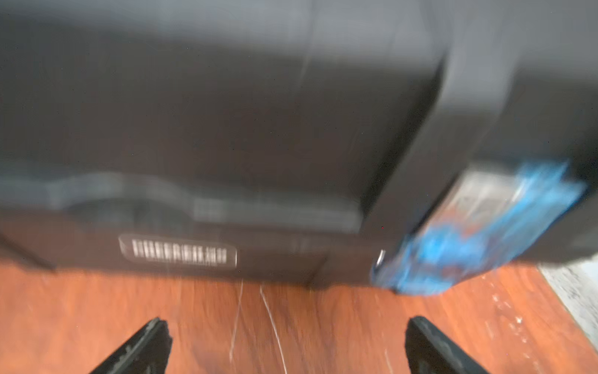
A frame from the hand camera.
Find the depth of the point at (58, 138). (Unit: inches) No need to be exact. Answer in JSON.
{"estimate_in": 3}
Find the depth of the point at (56, 131). (Unit: inches) No need to be exact. Answer in JSON.
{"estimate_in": 3}
camera to the point at (105, 98) distance pls
(Unit: inches) No need to be exact. Answer in JSON.
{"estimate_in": 3}
Tell me the distance between the point at (56, 131) and the point at (437, 233). (Unit: inches) No need to be exact. Answer in JSON.
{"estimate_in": 5}
Distance of the point at (437, 233) from camera < 5 inches? Answer in JSON.
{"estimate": true}
The point at (105, 98) is how far from the point at (402, 373) in inches? No need to be exact. Answer in JSON.
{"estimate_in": 8}
